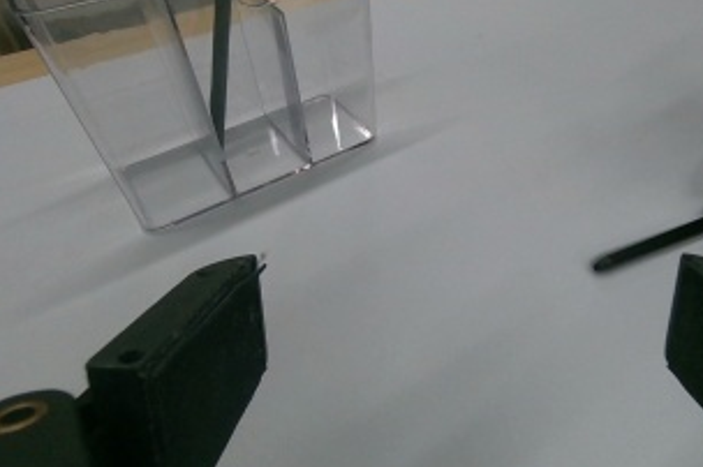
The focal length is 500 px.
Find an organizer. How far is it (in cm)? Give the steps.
Location: (211, 72)
Endpoints: (68, 101), (373, 101)
Apparent size = 373 − 68 = 305 px
Actual size ≈ 13.1 cm
Depth = focal length × actual size / apparent size = 500 × 13.1 / 305 = 21.5 cm
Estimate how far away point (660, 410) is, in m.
0.18
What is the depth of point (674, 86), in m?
0.32
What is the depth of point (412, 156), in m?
0.27
